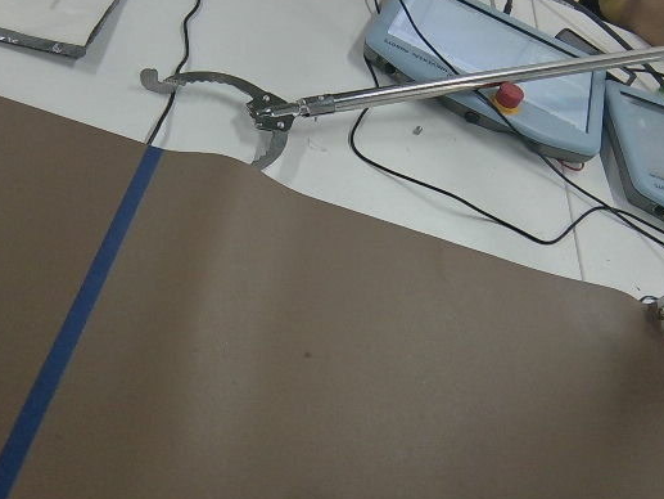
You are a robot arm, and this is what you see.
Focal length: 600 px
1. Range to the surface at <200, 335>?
Around 31.2 cm
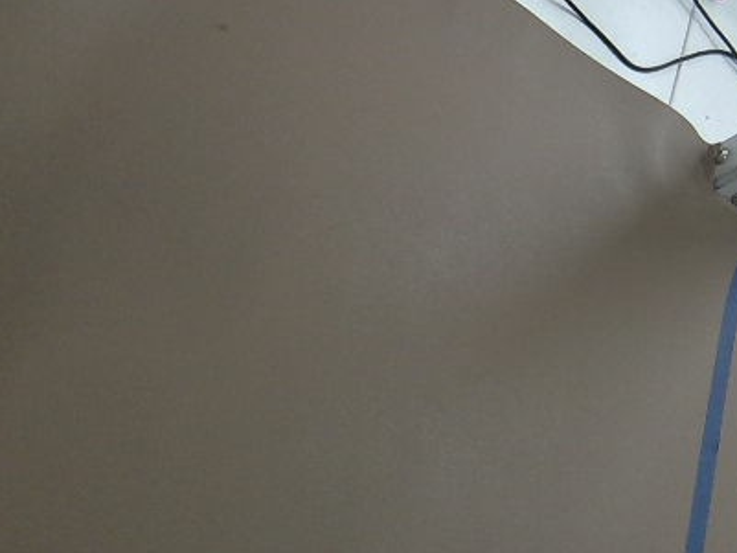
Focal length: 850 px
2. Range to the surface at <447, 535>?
Around 31.3 cm
